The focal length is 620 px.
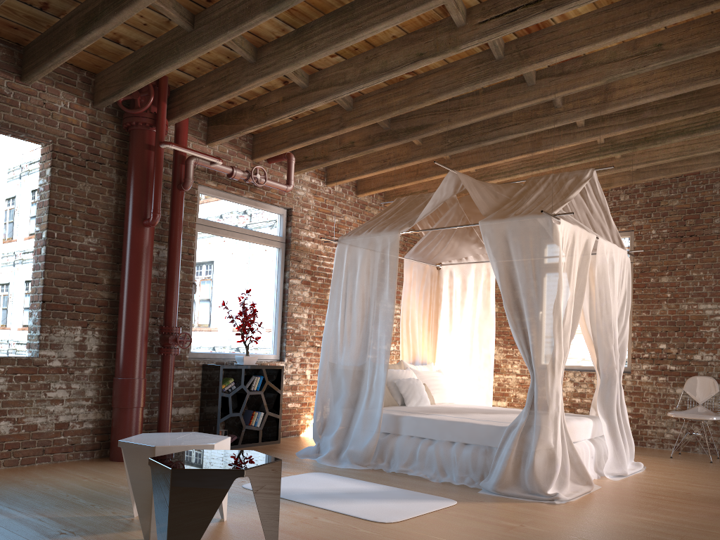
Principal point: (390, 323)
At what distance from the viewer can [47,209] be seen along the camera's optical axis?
517 centimetres

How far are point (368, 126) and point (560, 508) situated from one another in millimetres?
4335

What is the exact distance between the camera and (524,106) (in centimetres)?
552

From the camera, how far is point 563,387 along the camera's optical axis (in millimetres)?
8185

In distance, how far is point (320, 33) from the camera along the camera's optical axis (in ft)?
15.0

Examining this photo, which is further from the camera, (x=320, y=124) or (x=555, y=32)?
(x=320, y=124)

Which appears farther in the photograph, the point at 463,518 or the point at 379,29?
the point at 379,29

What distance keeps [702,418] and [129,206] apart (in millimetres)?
6055

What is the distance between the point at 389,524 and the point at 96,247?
366 centimetres

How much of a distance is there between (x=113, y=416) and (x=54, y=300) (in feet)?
3.62

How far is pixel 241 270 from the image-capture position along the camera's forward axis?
6834 mm

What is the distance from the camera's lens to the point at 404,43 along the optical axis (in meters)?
4.83

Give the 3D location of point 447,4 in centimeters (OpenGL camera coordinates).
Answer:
(38, 218, -424)

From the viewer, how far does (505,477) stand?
15.0ft

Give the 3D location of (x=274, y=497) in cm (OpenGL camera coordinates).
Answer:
(-55, -82, -293)

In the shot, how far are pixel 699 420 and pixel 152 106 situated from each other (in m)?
6.44

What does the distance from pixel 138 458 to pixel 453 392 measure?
447cm

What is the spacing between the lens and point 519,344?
15.8 ft

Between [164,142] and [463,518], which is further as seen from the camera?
[164,142]

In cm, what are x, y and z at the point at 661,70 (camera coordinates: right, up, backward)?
(232, 218, -534)

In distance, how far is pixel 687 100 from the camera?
18.8 ft

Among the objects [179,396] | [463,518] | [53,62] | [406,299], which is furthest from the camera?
[406,299]

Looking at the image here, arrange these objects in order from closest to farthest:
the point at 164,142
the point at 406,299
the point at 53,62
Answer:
the point at 53,62 < the point at 164,142 < the point at 406,299
